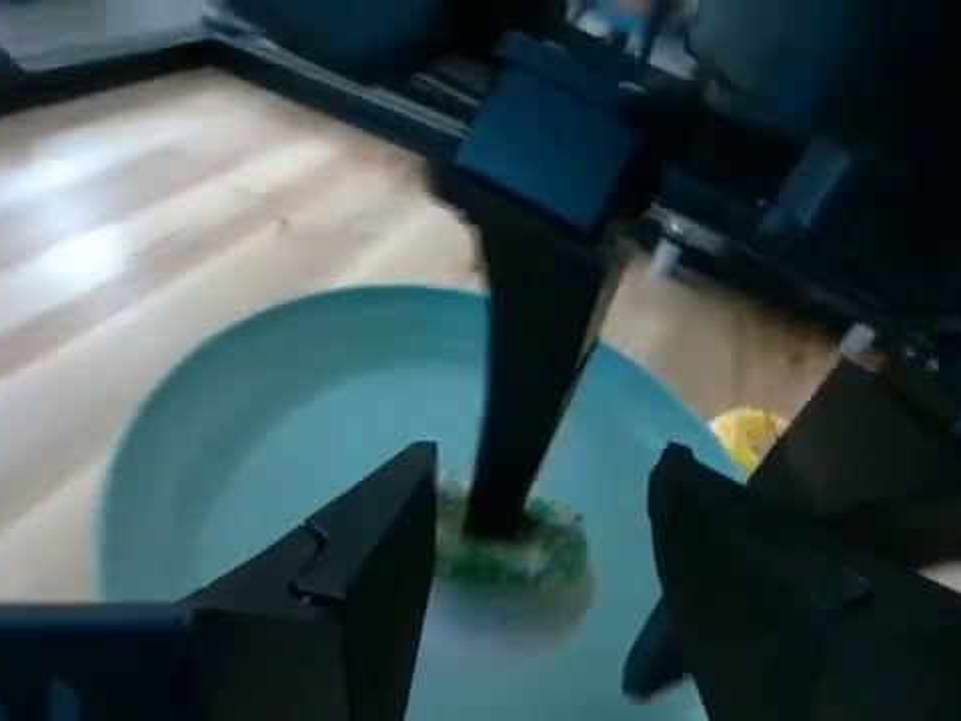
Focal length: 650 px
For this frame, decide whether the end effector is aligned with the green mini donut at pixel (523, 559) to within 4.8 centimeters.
Yes
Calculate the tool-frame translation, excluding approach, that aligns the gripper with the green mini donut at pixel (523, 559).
Left by 0.5 centimeters; down by 2.3 centimeters
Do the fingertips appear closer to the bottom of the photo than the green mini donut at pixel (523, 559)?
No
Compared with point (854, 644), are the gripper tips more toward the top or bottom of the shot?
Top
